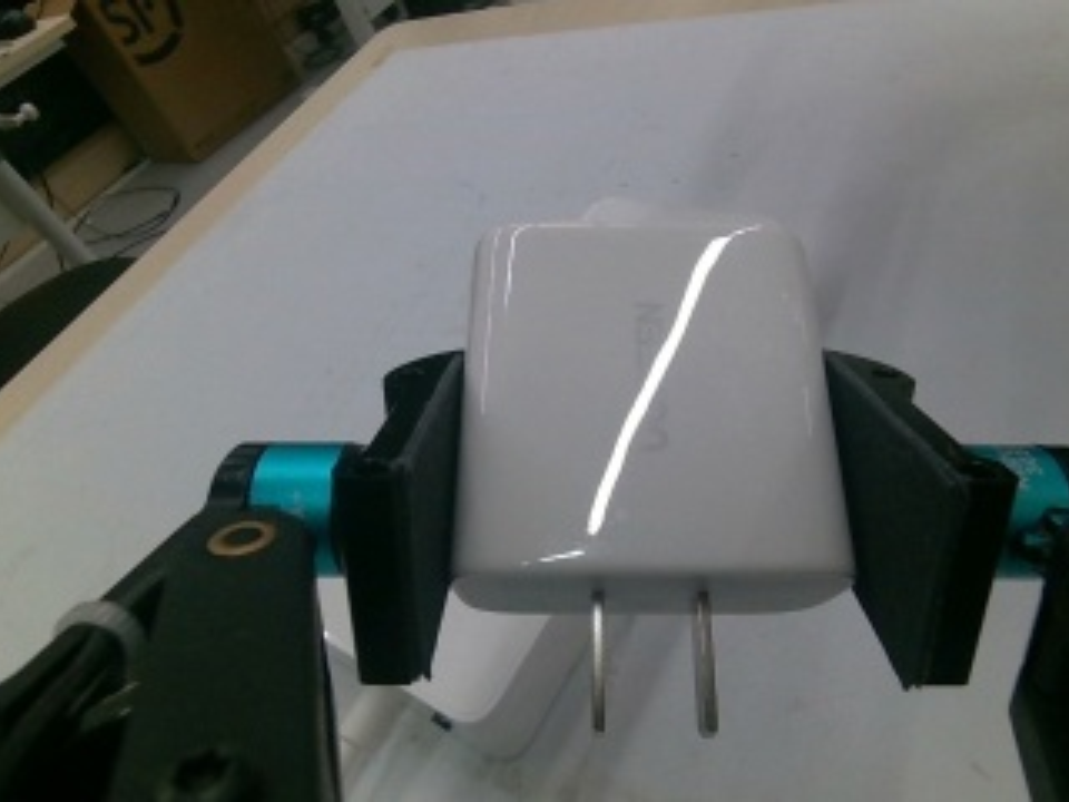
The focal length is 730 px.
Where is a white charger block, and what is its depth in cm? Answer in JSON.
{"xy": [649, 496], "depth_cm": 8.9}
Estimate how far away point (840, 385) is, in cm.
9.5
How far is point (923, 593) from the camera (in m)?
0.07
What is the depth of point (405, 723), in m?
0.22
